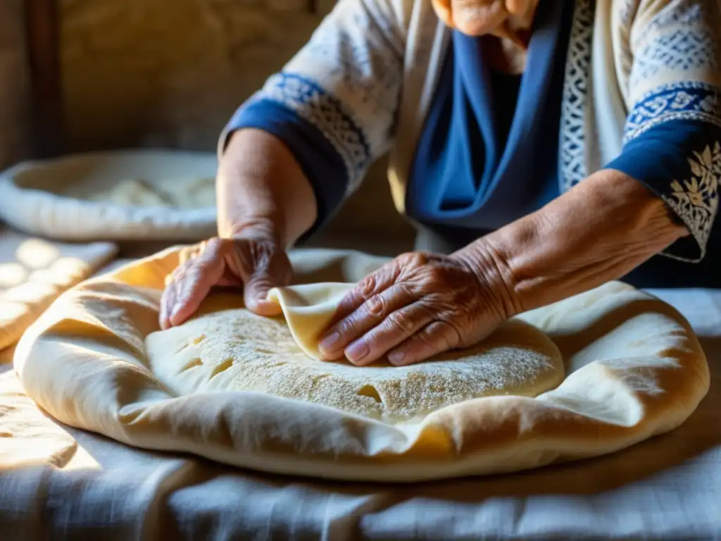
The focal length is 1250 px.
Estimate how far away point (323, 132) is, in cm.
145.6
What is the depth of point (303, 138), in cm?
144.5
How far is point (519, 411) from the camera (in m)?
1.011
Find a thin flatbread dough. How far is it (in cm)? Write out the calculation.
Pixel: (317, 439)
Opposite edges: (14, 363), (700, 399)
Apparent span = √((700 - 14)² + (399 - 363)²) = 687 px
Real span ≈ 59.0 cm
Depth = focal length · real span / apparent span = 1250 · 59.0 / 687 = 107.4 cm
